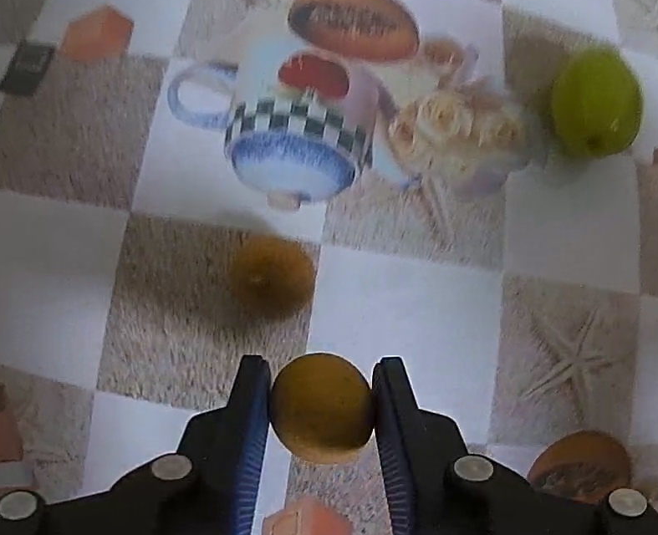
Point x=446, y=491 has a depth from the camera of 74 millimeters.
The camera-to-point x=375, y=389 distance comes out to 115 millimeters.
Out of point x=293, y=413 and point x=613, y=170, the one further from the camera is point x=613, y=170.
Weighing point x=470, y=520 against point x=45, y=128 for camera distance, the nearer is point x=470, y=520.
